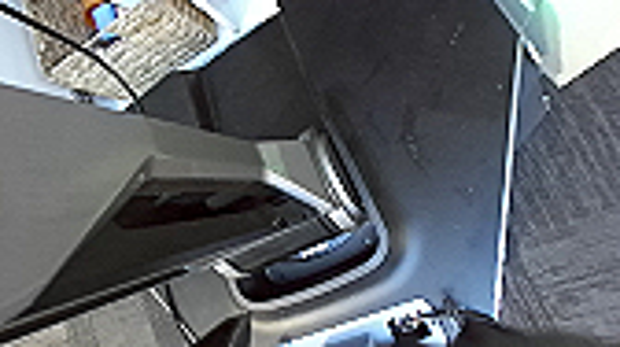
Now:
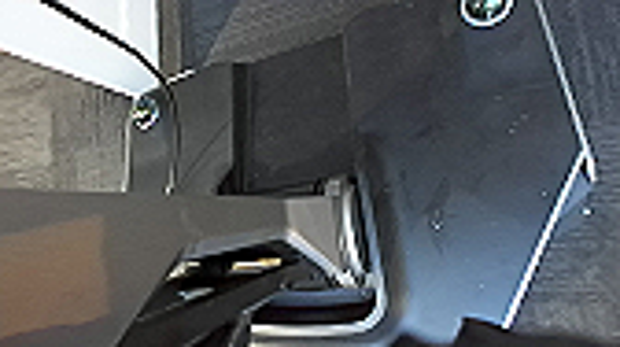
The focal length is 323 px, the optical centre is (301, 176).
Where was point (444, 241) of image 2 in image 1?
[425, 161]
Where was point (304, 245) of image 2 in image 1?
[286, 184]
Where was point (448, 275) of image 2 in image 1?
[437, 190]
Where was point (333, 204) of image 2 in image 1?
[308, 148]
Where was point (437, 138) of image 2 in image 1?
[389, 71]
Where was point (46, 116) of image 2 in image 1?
hidden
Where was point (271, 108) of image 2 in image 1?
[231, 100]
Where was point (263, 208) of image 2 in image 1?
[232, 144]
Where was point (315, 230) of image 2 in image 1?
[295, 170]
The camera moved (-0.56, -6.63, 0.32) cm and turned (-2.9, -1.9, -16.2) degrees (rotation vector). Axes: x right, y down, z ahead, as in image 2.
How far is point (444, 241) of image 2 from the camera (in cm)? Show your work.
In image 1: (425, 161)
Lens distortion: small
Without the rotation = (425, 161) rotated by (2.9, 1.9, 16.2) degrees = (439, 182)
Parallax in y = 182 - 241 = -59 px
Pixels from centre = 182 - 176 = 6 px
Depth = (focal length * move down - pixels from centre * move ahead) / parallax = (323 * (-6.63) - 6 * 0.32) / (-59) = (-2141.49 - 1.92) / (-59) = -2143.41 / (-59) = 36.3 cm
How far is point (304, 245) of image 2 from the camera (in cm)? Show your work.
In image 1: (286, 184)
Lens distortion: small
Without the rotation = (286, 184) rotated by (2.9, 1.9, 16.2) degrees = (297, 165)
Parallax in y = 165 - 245 = -80 px
Pixels from centre = 165 - 176 = -11 px
Depth = (focal length * move down - pixels from centre * move ahead) / parallax = (323 * (-6.63) - (-11) * 0.32) / (-80) = (-2141.49 - (-3.52)) / (-80) = -2137.97 / (-80) = 26.7 cm
